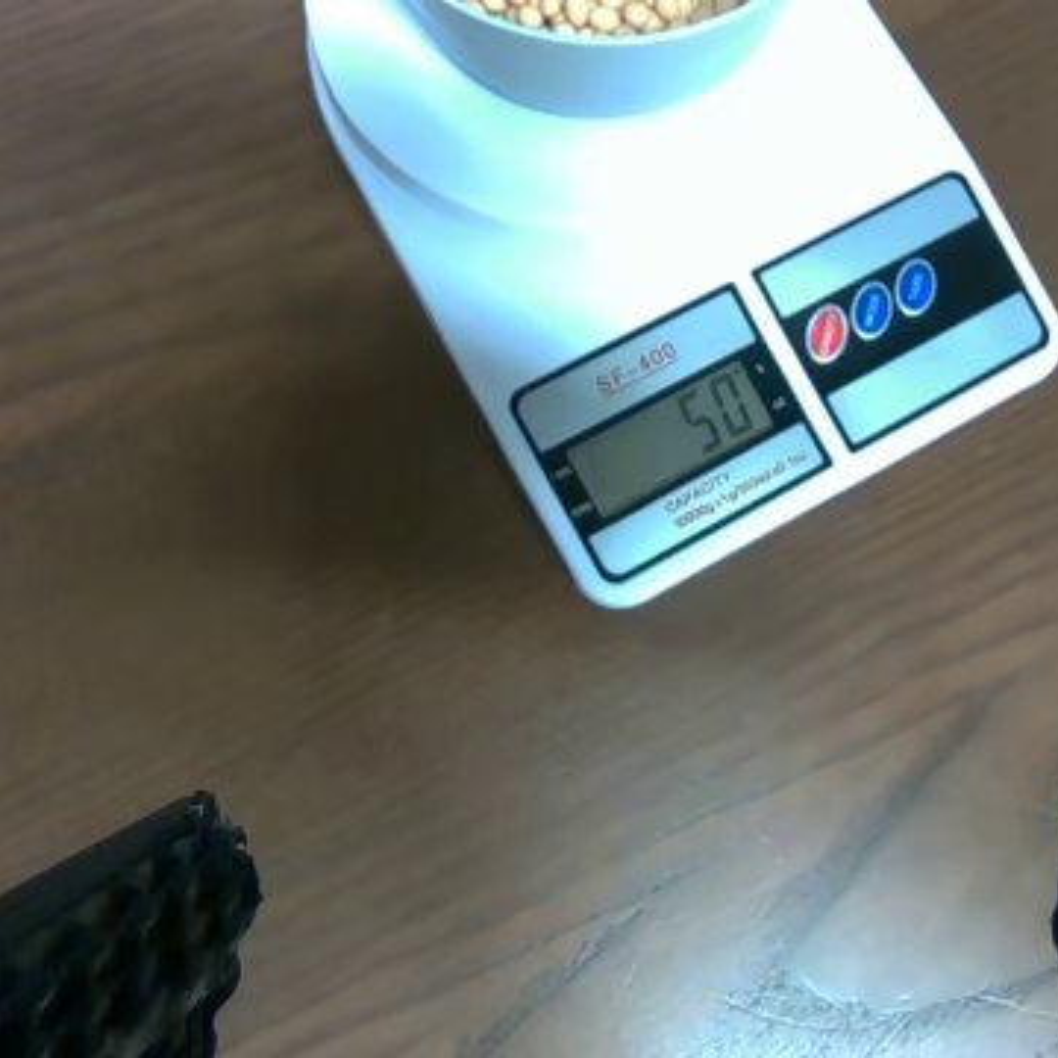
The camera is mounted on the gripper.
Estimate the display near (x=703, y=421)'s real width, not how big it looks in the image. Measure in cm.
It's about 2 cm across.
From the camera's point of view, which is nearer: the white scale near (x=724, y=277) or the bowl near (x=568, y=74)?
the bowl
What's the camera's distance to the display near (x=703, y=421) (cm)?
Estimated at 25 cm.
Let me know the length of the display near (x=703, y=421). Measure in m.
Best guess, 0.05 m.
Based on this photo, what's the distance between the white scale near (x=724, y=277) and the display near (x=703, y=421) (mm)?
Straight line: 39 mm.
